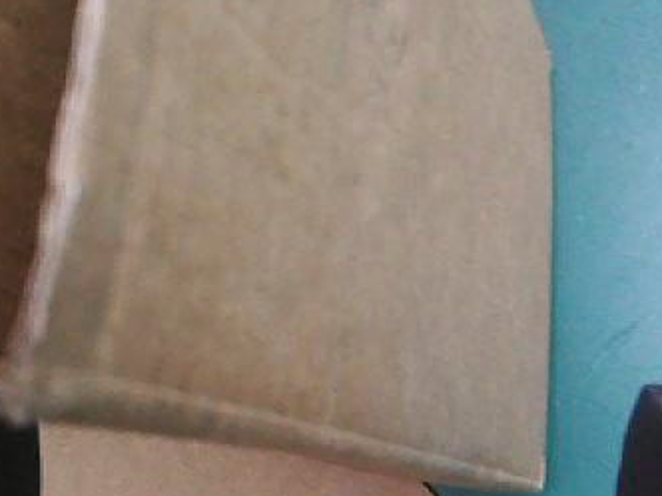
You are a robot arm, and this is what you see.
What is the depth value of the spot at pixel (559, 411) in cm?
22.3 cm
I need to know if the spot at pixel (555, 138) is closer than 51 cm to the camera.
Yes
does the spot at pixel (351, 485) sit further than 13 cm away from the lens
Yes
The spot at pixel (583, 200) from the spot at pixel (252, 469), distance in cm?
10.2 cm
How far back from the lens is the spot at pixel (252, 469) in cm?
24.4 cm
i need the depth for the spot at pixel (583, 200)
Measure in cm.
23.0 cm
the depth at the spot at pixel (657, 174) in cm?
22.6 cm
